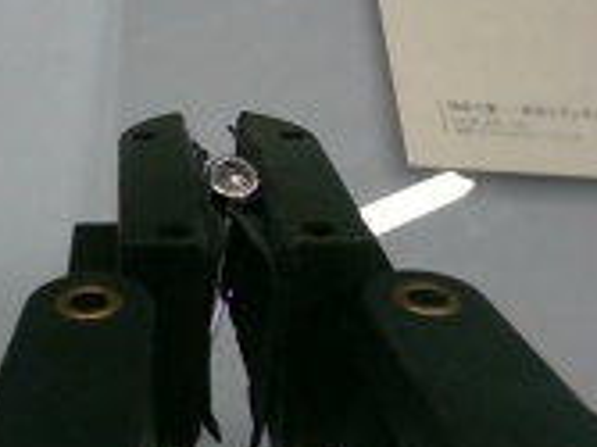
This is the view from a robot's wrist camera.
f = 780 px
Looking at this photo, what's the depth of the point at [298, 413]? Approximately 9.1cm
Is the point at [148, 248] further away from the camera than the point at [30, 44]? No
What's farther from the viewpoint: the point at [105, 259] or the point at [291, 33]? The point at [291, 33]
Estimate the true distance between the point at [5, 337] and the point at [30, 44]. Approximately 7.7cm
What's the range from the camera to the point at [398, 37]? Approximately 20.3cm
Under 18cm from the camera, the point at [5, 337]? Yes
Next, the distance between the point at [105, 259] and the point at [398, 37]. Approximately 13.4cm
